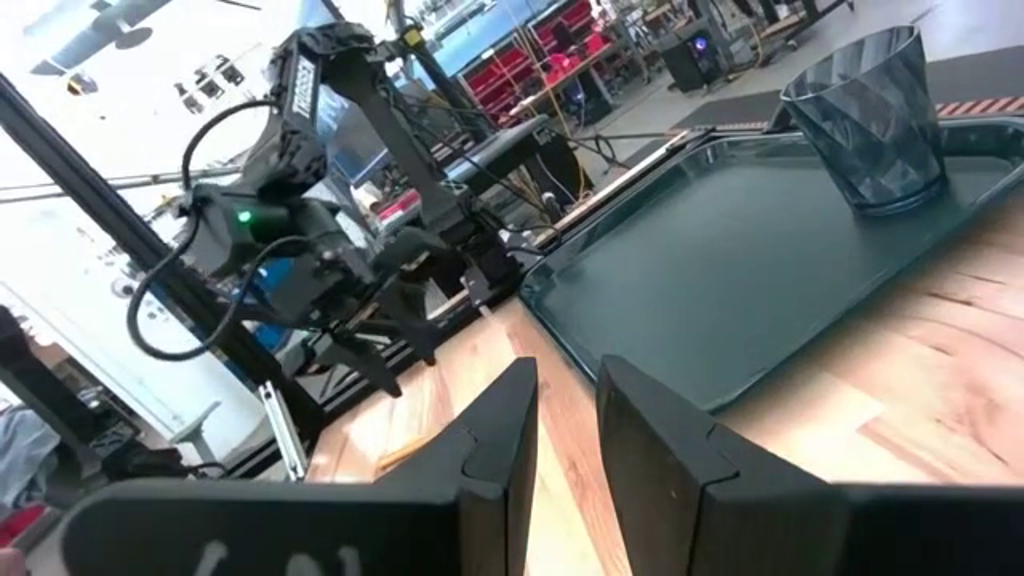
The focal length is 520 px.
Distance of the tray from the lens? Measure in cm. Answer: 49.0 centimeters
Whats the length of the small bluish-grey cup
Measure in cm. Answer: 13.9 centimeters
